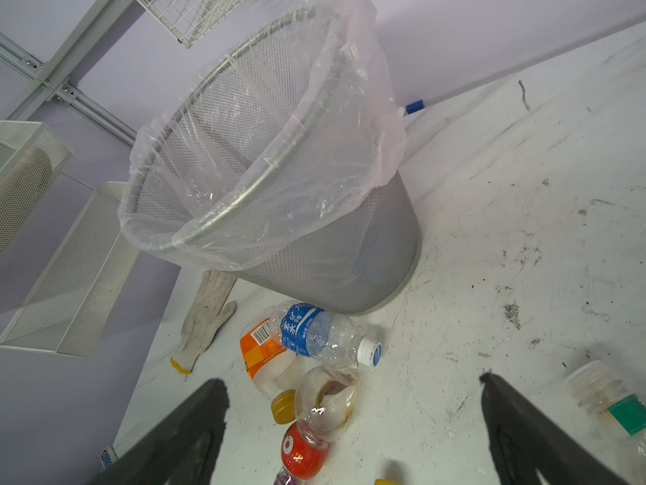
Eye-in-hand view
The remaining forward travel before the fingers are even with the teal label near 634,415 is six centimetres.
Along the gripper's pointing direction, the blue-labelled bottle near 323,336 lies ahead of the fingertips by twenty centimetres.
Compared with the jaws, the blue-labelled bottle near 323,336 is off to the left.
Measured left/right from the fingertips, the teal label near 634,415 sits twenty-two centimetres to the right.
From the wrist cam's viewpoint, getting the tool on the teal label near 634,415 means going down.
